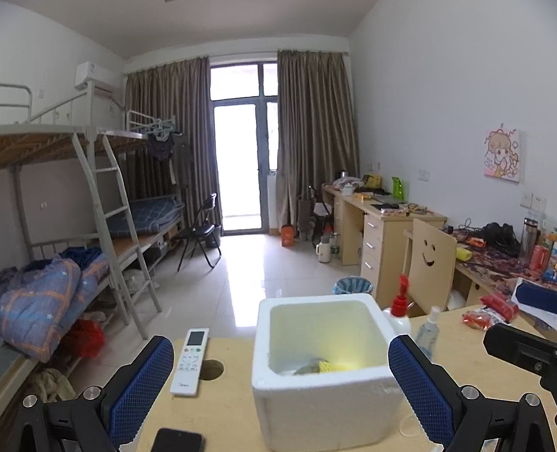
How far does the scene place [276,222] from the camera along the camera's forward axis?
3.816 metres

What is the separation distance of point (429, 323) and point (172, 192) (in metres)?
3.583

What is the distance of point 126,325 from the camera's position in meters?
1.654

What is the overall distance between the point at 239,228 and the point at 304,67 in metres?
2.563

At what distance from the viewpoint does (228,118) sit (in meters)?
3.493

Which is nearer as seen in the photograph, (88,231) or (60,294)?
(60,294)

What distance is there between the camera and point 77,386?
978 millimetres

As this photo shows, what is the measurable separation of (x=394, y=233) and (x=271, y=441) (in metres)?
1.624

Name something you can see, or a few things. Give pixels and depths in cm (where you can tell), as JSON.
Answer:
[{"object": "yellow foam net", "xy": [331, 365]}, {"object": "small spray bottle", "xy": [426, 331], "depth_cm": 37.7}, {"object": "grey cloth", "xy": [308, 369]}, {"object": "white foam box", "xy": [321, 402], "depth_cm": 21.5}, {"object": "white remote", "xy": [190, 362], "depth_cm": 41.5}]

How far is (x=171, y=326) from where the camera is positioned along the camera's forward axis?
1.688 metres

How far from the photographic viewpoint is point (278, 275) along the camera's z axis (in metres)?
2.489

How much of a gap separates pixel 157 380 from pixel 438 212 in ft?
6.917

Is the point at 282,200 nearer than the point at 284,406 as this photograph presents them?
No

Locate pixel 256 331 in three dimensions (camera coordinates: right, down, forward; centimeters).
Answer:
(-2.7, 13.0, 30.3)

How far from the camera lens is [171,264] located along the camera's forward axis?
2836mm

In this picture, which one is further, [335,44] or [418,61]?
[335,44]

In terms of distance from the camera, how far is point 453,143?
1.486 meters

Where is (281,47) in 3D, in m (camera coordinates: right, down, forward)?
(0.036, -2.623, 3.125)
